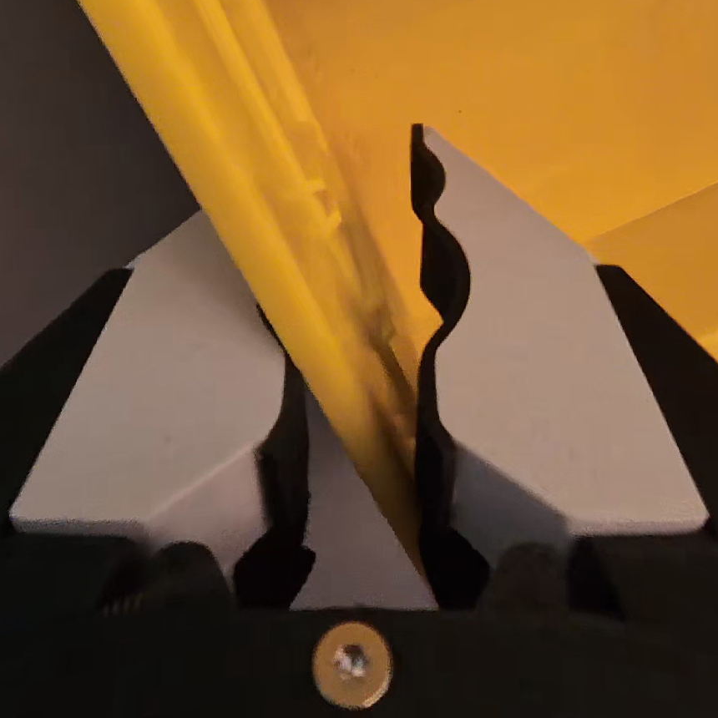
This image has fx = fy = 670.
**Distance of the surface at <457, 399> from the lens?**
79 millimeters

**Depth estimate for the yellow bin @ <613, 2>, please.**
152 millimeters

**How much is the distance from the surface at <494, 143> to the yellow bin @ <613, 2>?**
46 millimeters

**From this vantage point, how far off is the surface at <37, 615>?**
64 millimeters

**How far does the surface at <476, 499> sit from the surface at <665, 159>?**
150 millimeters

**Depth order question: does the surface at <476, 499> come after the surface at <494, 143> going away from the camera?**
No

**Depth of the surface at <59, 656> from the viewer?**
58 millimeters

